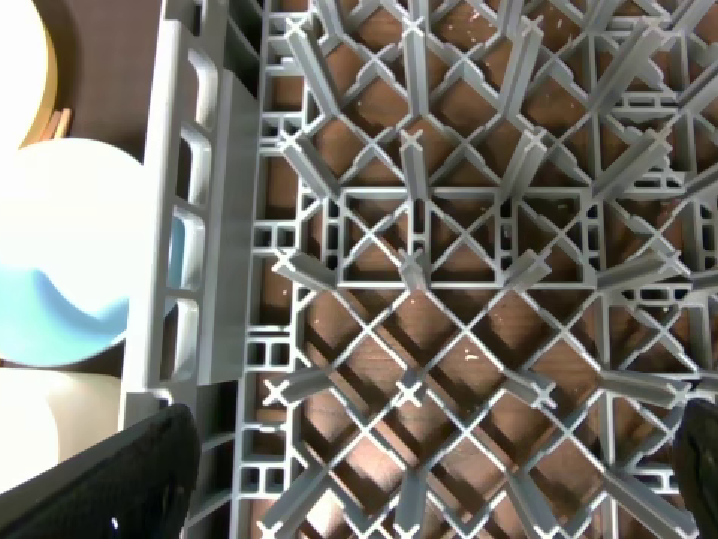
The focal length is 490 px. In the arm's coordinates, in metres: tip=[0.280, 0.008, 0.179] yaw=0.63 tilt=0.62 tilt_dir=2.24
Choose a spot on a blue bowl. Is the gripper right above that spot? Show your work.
Blue bowl: at (44, 247)
Going straight down, the gripper lands at: (436, 389)
Offset right in the picture ≈ -0.233 m
Offset up in the picture ≈ 0.079 m
Picture right, in the arm's axes = (cos(yaw), sin(yaw)) = (cos(0.63), sin(0.63)) = (0.808, 0.589)
Picture up, in the arm's axes = (-sin(yaw), cos(yaw)) = (-0.589, 0.808)
Move = offset right × picture right + offset up × picture up = -0.233 × (0.808, 0.589) + 0.079 × (-0.589, 0.808) = (-0.235, -0.073) m
Target = tip + move = (0.280, 0.008) + (-0.235, -0.073) = (0.045, -0.065) m
Length of the move = √((-0.235)² + (-0.073)²) = 0.246 m
Lined up (within 0.02 m)? 0.246 ≥ 0.02, so no
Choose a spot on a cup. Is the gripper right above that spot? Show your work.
Cup: at (14, 436)
Going straight down, the gripper lands at: (436, 389)
Offset right in the picture ≈ -0.185 m
Offset up in the picture ≈ -0.018 m
Picture right, in the arm's axes = (cos(yaw), sin(yaw)) = (cos(0.63), sin(0.63)) = (0.808, 0.589)
Picture up, in the arm's axes = (-sin(yaw), cos(yaw)) = (-0.589, 0.808)
Move = offset right × picture right + offset up × picture up = -0.185 × (0.808, 0.589) + (-0.018) × (-0.589, 0.808) = (-0.139, -0.124) m
Target = tip + move = (0.280, 0.008) + (-0.139, -0.124) = (0.141, -0.116) m
Length of the move = √((-0.139)² + (-0.124)²) = 0.186 m
Lined up (within 0.02 m)? 0.186 ≥ 0.02, so no
